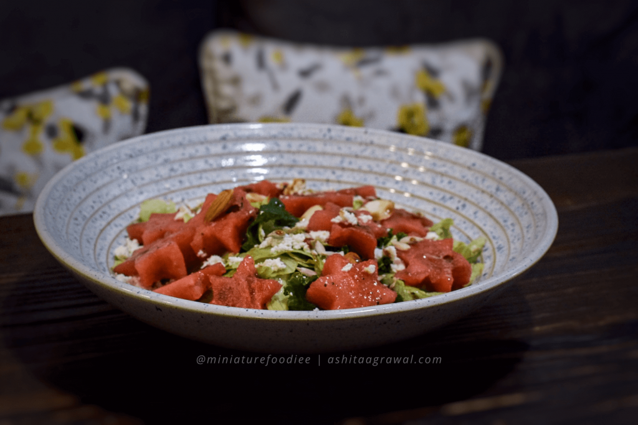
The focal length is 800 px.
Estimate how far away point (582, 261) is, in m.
0.481
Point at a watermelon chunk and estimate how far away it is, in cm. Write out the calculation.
Position in the image: (348, 285)
Edge pixels: (310, 285), (395, 292)
Size in the image = sqrt((395 - 310)^2 + (292 - 285)^2) = 85 px
Actual size: about 4.2 cm
Depth = focal length * actual size / size in the image = 800 * 4.2 / 85 = 39.5 cm
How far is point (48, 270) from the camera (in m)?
0.466
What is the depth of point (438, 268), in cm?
43.3
